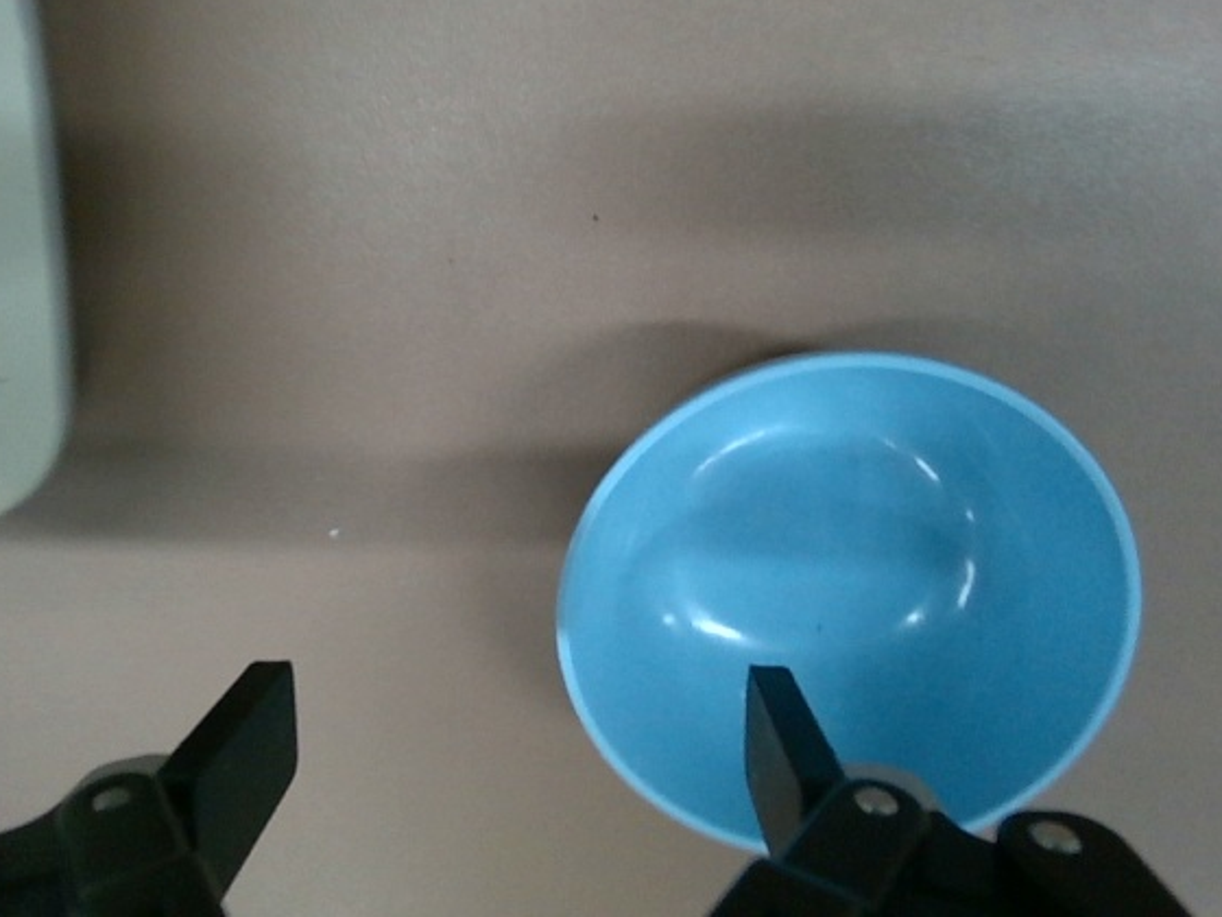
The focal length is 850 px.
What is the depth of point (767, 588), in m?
0.244
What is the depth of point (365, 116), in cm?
22.6
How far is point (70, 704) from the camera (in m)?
0.286
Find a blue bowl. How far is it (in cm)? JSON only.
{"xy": [878, 525], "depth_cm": 23.8}
